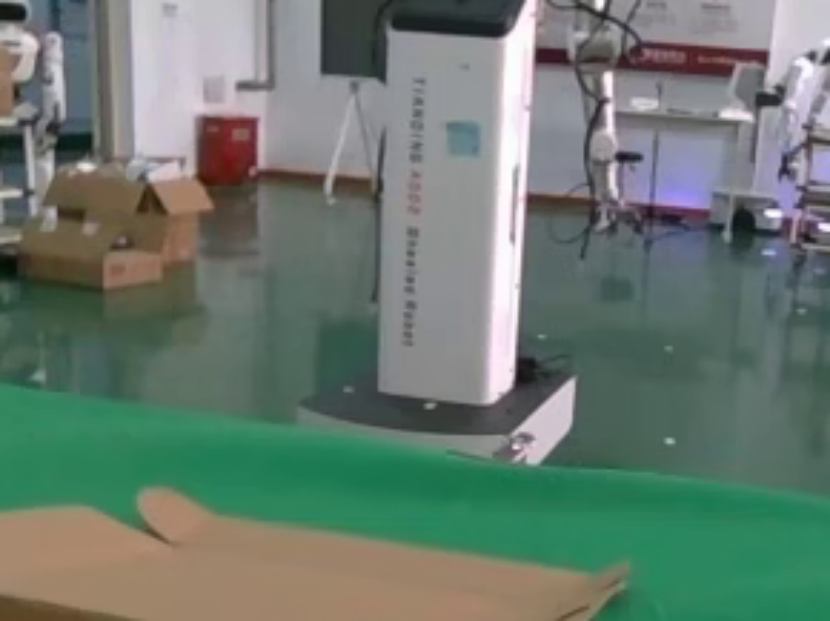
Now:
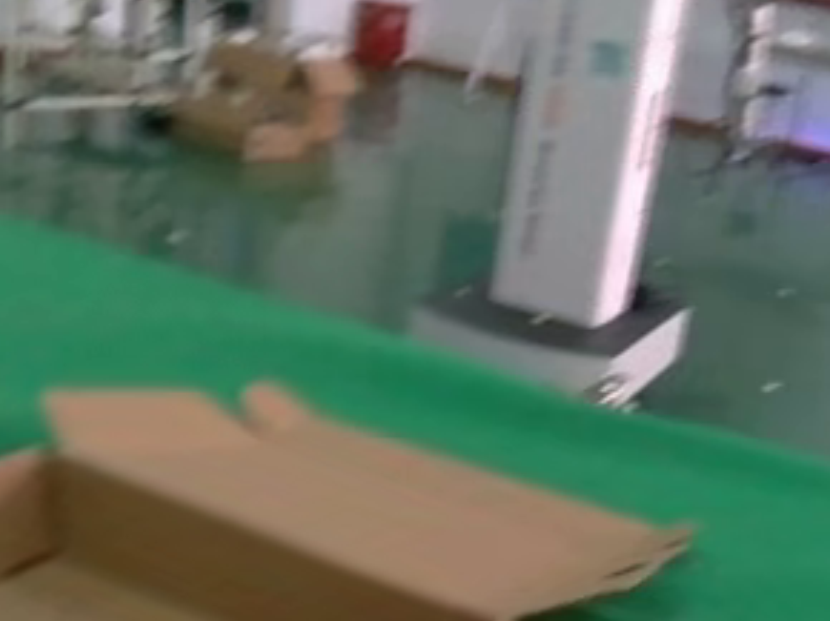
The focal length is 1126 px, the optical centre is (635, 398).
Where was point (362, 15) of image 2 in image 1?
[207, 132]
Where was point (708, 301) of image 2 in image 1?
[593, 368]
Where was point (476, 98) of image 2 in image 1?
[335, 200]
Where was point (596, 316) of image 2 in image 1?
[487, 393]
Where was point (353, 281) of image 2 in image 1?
[232, 397]
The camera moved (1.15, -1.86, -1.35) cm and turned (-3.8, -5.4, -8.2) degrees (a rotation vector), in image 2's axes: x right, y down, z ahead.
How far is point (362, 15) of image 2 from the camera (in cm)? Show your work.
Same point in image 1: (207, 132)
Lens distortion: small
Without the rotation = (207, 132) rotated by (3.8, 5.4, 8.2) degrees = (364, 10)
Parallax in y = 10 - 15 = -5 px, too small to triangulate
Depth by eye ≈ 678.1 cm
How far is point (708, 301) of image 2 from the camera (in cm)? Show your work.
Same point in image 1: (593, 368)
Lens distortion: small
Without the rotation = (593, 368) rotated by (3.8, 5.4, 8.2) degrees = (709, 295)
Parallax in y = 295 - 301 = -6 px, too small to triangulate
Depth by eye ≈ 405.6 cm
